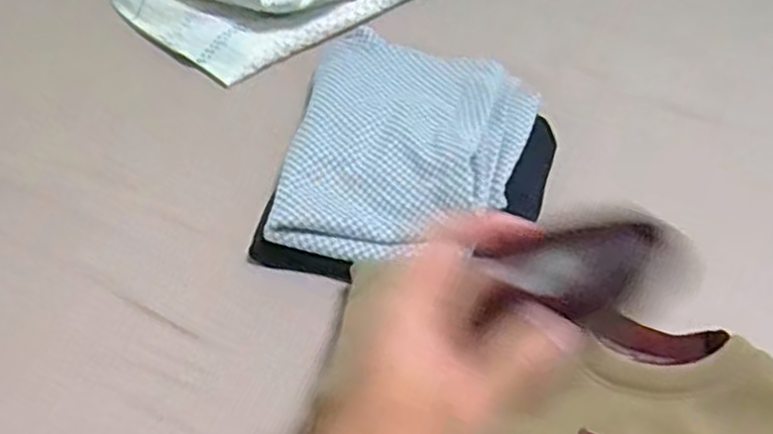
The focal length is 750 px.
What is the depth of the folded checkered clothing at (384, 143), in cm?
66.3
